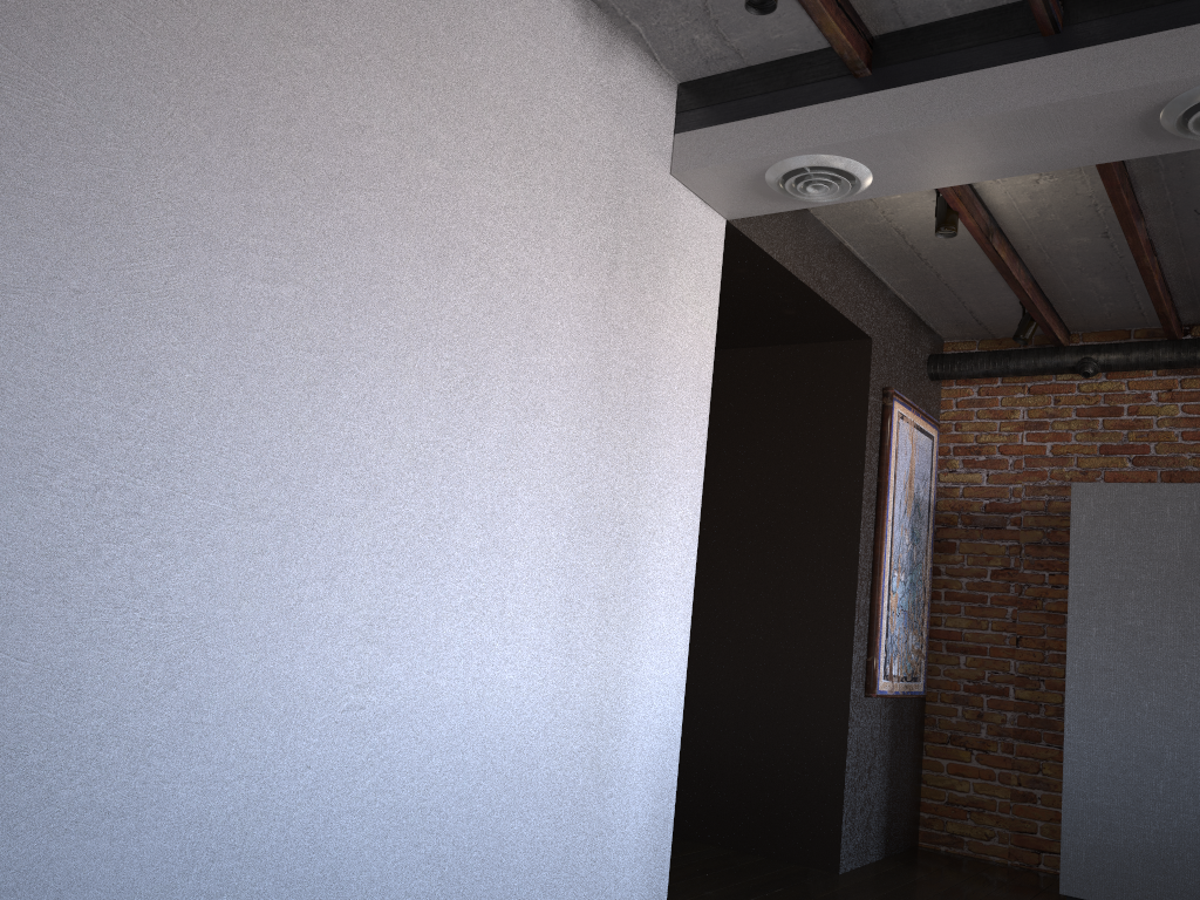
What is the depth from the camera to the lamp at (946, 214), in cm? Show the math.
Opposite edges: (939, 190), (939, 237)
True span across the line of sight ≈ 17.5 cm
Span in pixels = 237 - 190 = 47 px
Focal length ≈ 1040 px
Distance = focal length * true span / span in pixels = 1040 * 17.5 / 47 = 387.2 cm
